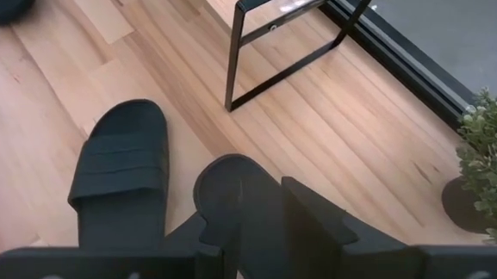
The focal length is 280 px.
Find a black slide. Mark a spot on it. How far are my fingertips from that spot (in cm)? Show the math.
Where the fingertips would meet: at (264, 185), depth ≈ 10.9 cm
Black slide: at (118, 191), depth ≈ 25.9 cm
Forward = object depth − fingertip depth = 25.9 − 10.9 = 15.0 cm
Right of the fingertips ≈ -12.1 cm
Down from the fingertips ≈ 3.1 cm
Straight-line distance = √(forward² + right² + down²) = √(15.0² + (-12.1)² + 3.1²) = 19.5 cm
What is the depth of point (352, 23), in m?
0.353
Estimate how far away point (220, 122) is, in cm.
35.4
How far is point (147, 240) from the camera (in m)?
0.274
